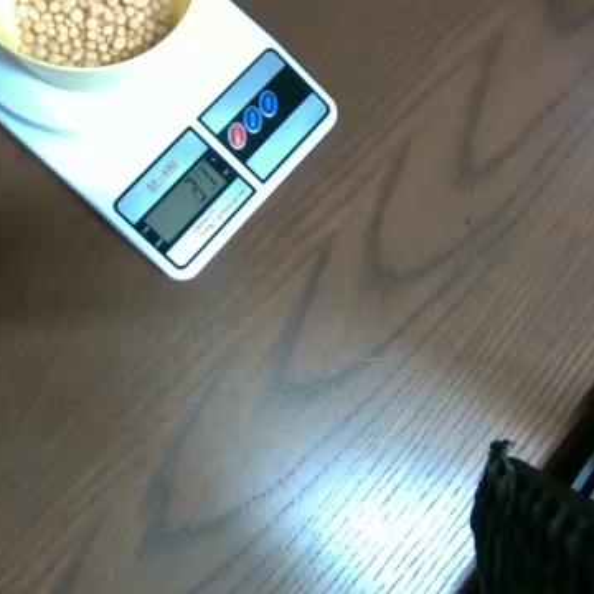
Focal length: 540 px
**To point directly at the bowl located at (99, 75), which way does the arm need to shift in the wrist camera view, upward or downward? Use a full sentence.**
In the camera picture, the jaws need to travel toward the bowl by going up.

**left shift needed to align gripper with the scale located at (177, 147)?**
Yes

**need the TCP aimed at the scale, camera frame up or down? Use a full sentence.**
To line up on the scale, the camera view shows the gripper should go up.

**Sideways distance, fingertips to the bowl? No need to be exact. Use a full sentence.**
The off-center distance of the bowl from the gripper centerline is 6 cm to the left.

